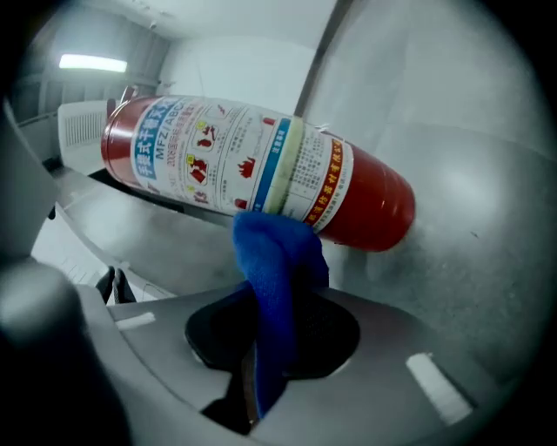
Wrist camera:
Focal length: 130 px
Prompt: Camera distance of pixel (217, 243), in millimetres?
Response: 551 mm.

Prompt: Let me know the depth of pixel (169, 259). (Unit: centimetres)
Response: 40.3 cm.

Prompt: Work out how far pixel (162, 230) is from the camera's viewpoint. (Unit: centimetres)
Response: 48.5 cm.

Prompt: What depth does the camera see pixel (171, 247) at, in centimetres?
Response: 44.2 cm.

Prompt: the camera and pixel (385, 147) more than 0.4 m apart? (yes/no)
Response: No.

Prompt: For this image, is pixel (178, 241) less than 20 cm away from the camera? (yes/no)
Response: No.

